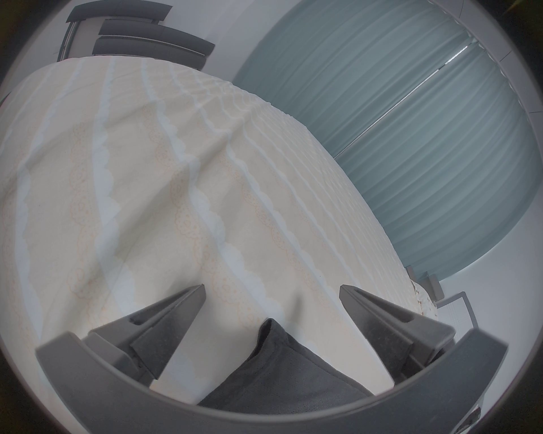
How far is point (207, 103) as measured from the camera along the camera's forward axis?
21.1cm

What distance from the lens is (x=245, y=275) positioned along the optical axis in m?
0.11

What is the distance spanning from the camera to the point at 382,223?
1.14m

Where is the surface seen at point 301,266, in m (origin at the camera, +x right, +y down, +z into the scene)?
(0.033, 0.054, 0.152)

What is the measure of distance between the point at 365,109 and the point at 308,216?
4.424 ft

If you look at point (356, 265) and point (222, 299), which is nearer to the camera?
point (222, 299)

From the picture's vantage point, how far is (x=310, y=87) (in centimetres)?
107.9

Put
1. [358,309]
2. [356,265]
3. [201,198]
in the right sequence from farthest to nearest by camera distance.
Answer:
[356,265] > [201,198] > [358,309]

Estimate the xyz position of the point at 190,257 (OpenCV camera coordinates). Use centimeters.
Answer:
(-5.3, 2.7, 8.7)

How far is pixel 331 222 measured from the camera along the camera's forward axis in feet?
0.89

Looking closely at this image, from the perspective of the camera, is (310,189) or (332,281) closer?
(332,281)

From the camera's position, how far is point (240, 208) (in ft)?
0.46

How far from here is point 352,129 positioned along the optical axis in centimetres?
104.0

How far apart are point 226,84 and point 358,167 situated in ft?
3.87

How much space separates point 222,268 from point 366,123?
1449 millimetres

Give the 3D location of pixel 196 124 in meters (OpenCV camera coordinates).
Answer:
(-0.097, -0.120, 0.159)

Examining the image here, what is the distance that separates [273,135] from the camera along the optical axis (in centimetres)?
33.4

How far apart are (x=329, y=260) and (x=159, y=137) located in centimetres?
25.1

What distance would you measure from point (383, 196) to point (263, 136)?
127.3 centimetres

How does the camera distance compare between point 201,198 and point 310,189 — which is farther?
point 310,189

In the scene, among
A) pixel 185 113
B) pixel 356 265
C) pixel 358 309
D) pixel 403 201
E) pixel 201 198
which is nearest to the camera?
pixel 358 309

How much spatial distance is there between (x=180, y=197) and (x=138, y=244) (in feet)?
0.15

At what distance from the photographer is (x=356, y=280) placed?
0.719ft
